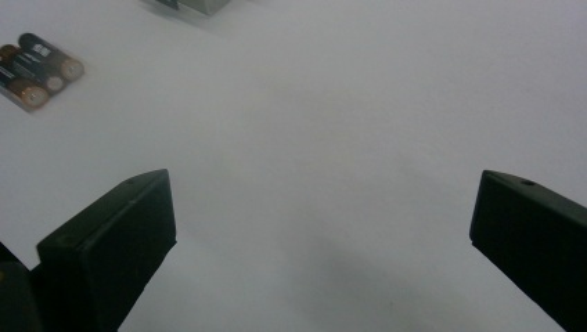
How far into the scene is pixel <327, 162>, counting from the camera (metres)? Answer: 0.171
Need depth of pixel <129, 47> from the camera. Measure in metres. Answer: 0.217
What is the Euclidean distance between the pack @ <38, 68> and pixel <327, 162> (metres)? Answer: 0.193
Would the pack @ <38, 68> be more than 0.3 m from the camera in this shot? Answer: Nope
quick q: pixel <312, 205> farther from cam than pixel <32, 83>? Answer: Nope
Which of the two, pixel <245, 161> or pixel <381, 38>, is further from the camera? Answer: pixel <381, 38>
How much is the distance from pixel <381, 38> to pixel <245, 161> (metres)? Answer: 0.136
